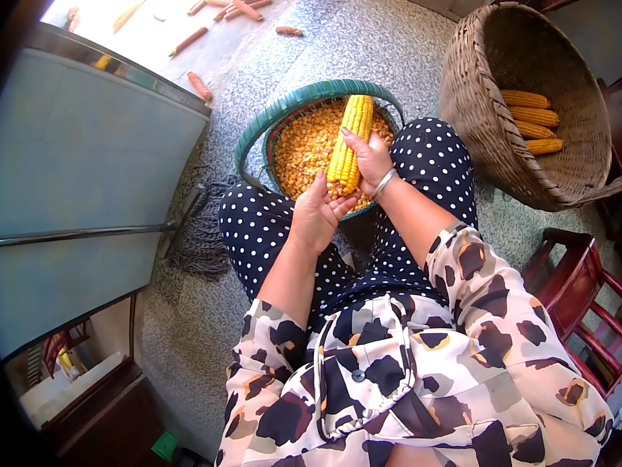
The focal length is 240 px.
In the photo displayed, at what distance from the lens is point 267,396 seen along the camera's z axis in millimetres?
226

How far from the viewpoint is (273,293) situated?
0.318m

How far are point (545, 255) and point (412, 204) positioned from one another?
78.6 centimetres

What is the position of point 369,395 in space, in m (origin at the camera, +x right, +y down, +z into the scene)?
(0.046, 0.141, 0.169)

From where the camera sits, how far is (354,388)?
177 millimetres

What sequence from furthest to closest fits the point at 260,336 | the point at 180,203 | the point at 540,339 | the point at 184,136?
the point at 180,203 > the point at 184,136 > the point at 260,336 > the point at 540,339

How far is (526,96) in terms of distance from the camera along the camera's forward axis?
427 mm

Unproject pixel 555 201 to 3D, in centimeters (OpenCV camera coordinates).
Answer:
(44.7, -5.6, 26.3)

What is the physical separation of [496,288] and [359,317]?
0.583 feet

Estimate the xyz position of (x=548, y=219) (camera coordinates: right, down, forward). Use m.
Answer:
(0.914, -0.046, 0.585)

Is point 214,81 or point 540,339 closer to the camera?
point 540,339

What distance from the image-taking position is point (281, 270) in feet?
1.082

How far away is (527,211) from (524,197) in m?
0.475

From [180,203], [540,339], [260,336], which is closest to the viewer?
[540,339]

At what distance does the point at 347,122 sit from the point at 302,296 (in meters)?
0.275

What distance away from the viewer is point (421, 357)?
6.63 inches

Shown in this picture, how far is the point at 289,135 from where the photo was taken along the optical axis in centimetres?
52.9

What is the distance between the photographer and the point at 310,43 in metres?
0.650

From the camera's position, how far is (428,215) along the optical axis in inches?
11.01

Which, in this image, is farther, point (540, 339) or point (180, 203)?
point (180, 203)

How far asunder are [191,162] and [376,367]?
0.867m

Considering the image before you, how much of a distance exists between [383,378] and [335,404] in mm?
47

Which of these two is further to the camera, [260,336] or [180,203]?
[180,203]
